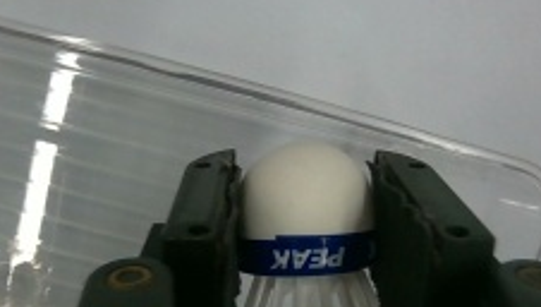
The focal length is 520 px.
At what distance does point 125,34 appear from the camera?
0.559 feet

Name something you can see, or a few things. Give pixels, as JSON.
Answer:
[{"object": "white shuttlecock", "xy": [305, 250]}]

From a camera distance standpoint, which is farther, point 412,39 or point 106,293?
point 412,39

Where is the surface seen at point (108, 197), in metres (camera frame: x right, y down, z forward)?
(-0.054, 0.015, 0.173)

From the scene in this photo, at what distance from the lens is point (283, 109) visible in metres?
0.174

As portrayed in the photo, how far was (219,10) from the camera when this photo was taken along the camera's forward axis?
0.171 meters

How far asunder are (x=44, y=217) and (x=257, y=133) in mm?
77

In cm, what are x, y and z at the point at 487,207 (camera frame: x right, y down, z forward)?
(7.4, 1.9, 18.0)

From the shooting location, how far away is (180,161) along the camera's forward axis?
173mm

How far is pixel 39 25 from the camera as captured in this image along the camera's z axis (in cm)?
16.9

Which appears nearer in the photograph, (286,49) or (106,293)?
(106,293)

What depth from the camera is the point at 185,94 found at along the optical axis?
0.173m

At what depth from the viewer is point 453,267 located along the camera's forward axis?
0.073 metres

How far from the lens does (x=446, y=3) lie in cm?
17.5

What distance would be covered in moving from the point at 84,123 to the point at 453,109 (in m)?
0.123

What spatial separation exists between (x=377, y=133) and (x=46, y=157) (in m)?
0.111
